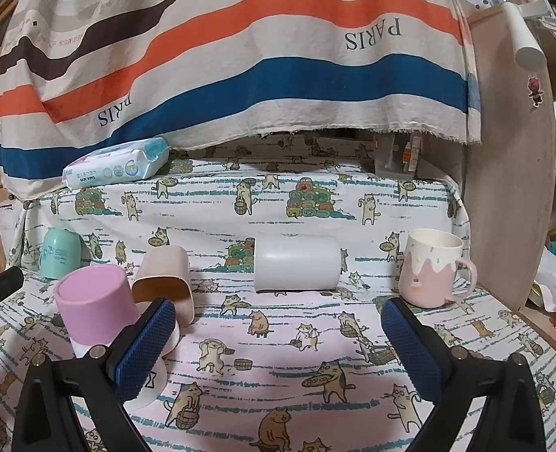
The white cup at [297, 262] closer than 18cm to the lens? No.
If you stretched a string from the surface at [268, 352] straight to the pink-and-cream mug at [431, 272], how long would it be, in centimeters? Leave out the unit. 21.3
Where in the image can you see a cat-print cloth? [279, 362]
